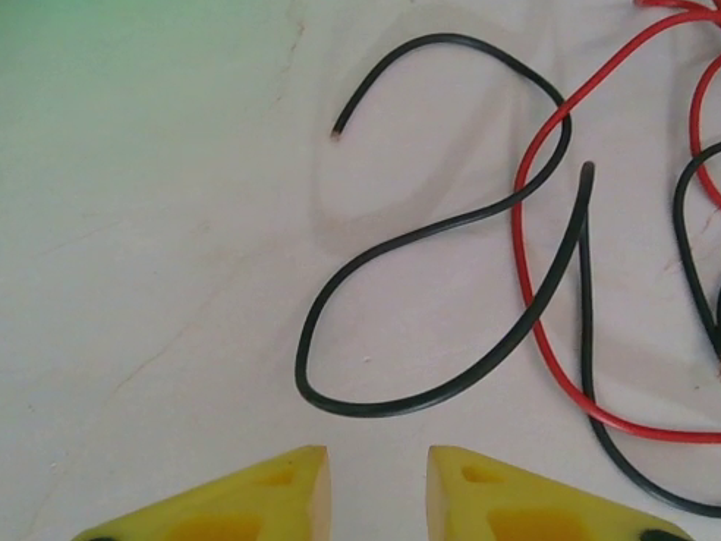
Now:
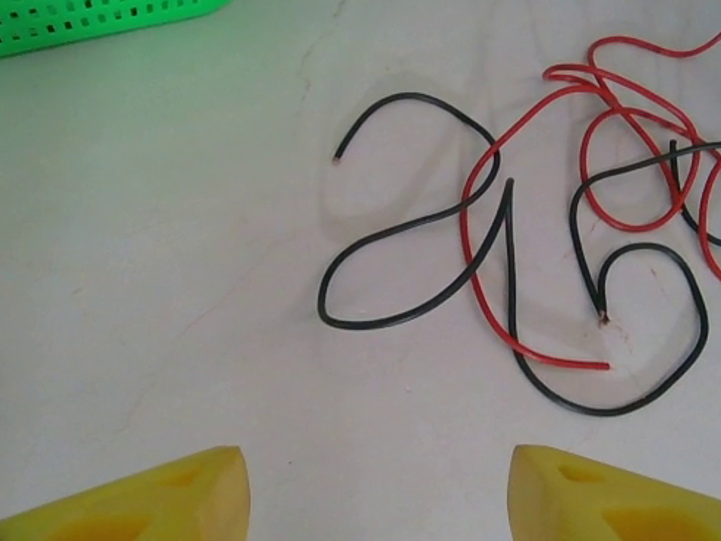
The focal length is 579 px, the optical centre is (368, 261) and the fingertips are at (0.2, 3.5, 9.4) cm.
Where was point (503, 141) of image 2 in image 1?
[576, 100]
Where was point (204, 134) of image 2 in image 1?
[156, 104]
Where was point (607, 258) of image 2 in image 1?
out of view
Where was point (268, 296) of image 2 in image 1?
[235, 337]
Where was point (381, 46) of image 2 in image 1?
out of view
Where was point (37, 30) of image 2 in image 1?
out of view
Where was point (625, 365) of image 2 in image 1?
out of view
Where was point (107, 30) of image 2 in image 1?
out of view
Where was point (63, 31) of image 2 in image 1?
out of view
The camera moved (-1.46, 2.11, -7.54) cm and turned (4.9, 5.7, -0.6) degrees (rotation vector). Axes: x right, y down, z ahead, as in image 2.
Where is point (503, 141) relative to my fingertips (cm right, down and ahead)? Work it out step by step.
In image 1: (576, 100)
Lens distortion: small
With the camera's turn undone = (576, 100) rotated by (-4.9, -5.7, 0.6) degrees = (511, 158)
Shift in y = 158 - 141 = 17 px
Pixels from centre = 158 - 261 = -103 px
Depth = (focal length * move down - pixels from centre * move ahead) / shift = (579 * 2.11 - (-103) * (-7.54)) / 17 = (1221.69 - 776.62) / 17 = 445.07 / 17 = 26.2 cm
Right of the camera = (x - centre x) * depth / focal length = (503 - 368) * 26.2 / 579 = 6.1 cm
Down from the camera = (y - centre y) * depth / focal length = (141 - 261) * 26.2 / 579 = -5.4 cm
From the fingertips = (right, down, depth) - fingertips = (6.1, -5.4, 26.2) - (0.2, 3.5, 9.4) = (5.9, -8.9, 16.8) cm
Would closing now pinch that exact spot? no
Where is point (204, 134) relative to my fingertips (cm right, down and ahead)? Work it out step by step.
In image 1: (156, 104)
Lens distortion: small
With the camera's turn undone = (156, 104) rotated by (-4.9, -5.7, 0.6) degrees = (94, 148)
Shift in x = 94 - 204 = -110 px
Pixels from centre = 94 - 368 = -274 px
Depth = (focal length * move right - pixels from centre * move ahead) / shift = (579 * (-1.46) - (-274) * (-7.54)) / (-110) = (-845.34 - 2065.96) / (-110) = -2911.3 / (-110) = 26.5 cm
Right of the camera = (x - centre x) * depth / focal length = (204 - 368) * 26.5 / 579 = -7.5 cm
Down from the camera = (y - centre y) * depth / focal length = (134 - 261) * 26.5 / 579 = -5.8 cm
From the fingertips = (right, down, depth) - fingertips = (-7.5, -5.8, 26.5) - (0.2, 3.5, 9.4) = (-7.7, -9.3, 17.1) cm
Would closing now pinch that exact spot? no
